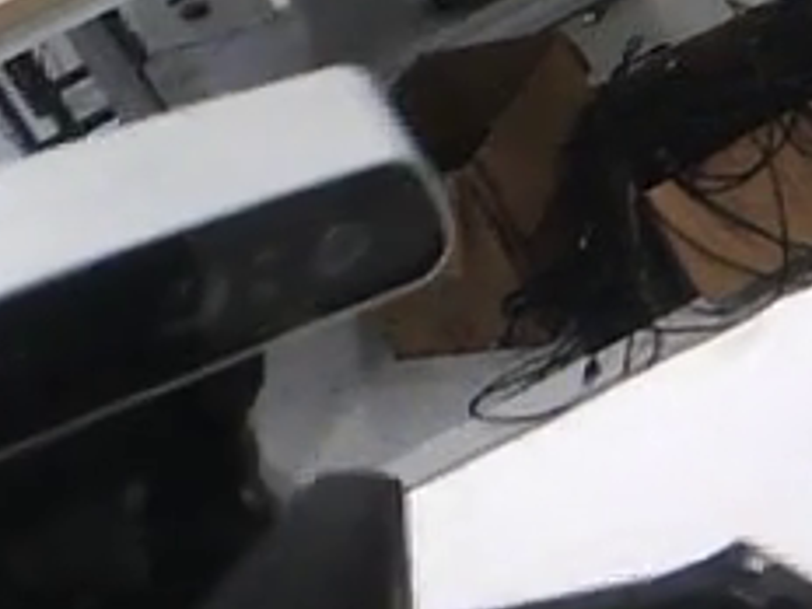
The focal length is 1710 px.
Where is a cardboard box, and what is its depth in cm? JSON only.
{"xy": [491, 113], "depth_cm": 219.8}
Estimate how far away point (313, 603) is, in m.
0.095
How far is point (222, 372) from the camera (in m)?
0.213
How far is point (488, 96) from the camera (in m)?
2.256
